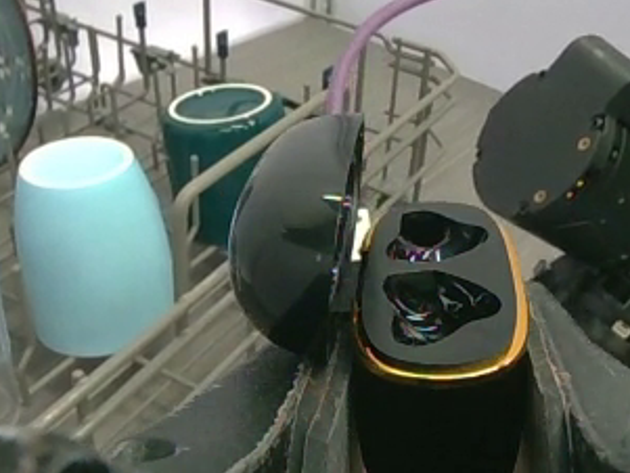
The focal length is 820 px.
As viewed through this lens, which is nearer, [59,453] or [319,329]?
[59,453]

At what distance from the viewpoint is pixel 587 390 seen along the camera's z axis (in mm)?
85

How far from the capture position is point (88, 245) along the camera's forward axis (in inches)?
17.78

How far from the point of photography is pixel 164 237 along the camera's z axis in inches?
19.35

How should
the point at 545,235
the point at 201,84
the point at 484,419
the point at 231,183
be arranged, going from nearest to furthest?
the point at 484,419
the point at 545,235
the point at 231,183
the point at 201,84

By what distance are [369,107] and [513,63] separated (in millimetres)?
195

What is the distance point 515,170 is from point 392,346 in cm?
17.1

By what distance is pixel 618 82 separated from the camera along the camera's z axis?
244 millimetres

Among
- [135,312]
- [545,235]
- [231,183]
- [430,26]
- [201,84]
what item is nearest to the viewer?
[545,235]

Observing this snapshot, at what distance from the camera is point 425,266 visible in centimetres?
11.5

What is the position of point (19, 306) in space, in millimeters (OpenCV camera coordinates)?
(-178, 42, 544)

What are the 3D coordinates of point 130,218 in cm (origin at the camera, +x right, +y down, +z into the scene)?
(-9.5, -1.0, 45.9)

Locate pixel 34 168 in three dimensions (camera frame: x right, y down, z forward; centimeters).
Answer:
(-14.3, -3.6, 45.6)

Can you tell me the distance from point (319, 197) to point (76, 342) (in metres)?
0.406

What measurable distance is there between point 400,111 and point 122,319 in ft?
1.405

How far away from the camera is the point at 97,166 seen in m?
0.457

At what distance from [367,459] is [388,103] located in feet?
2.566

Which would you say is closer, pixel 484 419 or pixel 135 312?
pixel 484 419

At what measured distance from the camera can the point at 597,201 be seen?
254 mm

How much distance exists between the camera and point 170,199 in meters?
0.647

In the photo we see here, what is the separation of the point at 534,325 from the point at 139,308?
392 mm

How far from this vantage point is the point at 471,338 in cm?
10.8

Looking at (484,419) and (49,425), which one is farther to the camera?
(49,425)
